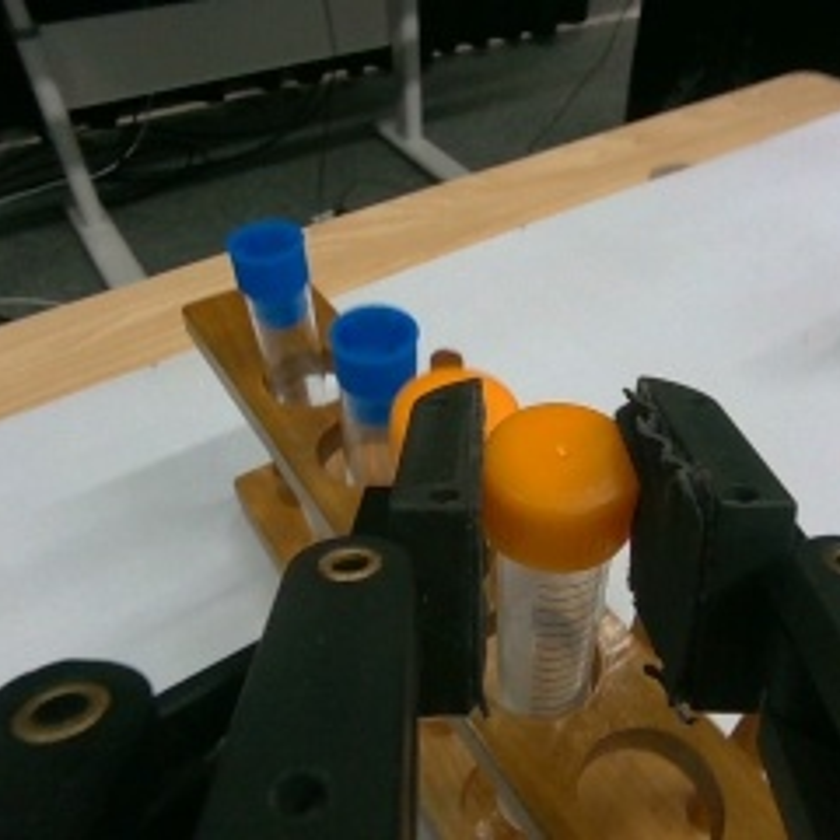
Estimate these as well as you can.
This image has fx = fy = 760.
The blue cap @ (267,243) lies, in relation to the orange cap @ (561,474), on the left side of it in the image.
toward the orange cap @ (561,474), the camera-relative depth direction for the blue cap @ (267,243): closer
